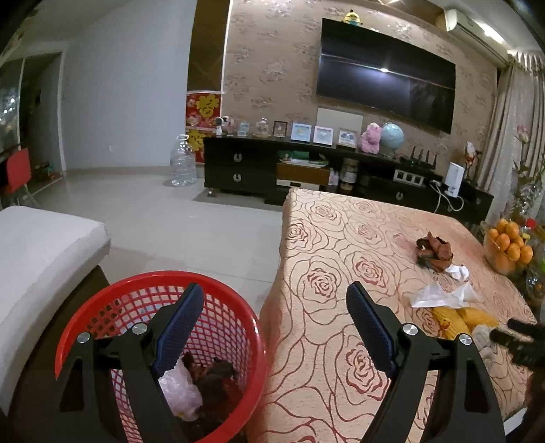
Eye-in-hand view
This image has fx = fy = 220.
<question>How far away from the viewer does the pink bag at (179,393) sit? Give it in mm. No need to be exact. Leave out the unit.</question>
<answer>149</answer>
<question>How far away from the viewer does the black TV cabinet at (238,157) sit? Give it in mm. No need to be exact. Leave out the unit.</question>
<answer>1372</answer>
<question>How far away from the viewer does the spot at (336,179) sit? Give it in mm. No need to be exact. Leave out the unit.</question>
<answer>1570</answer>
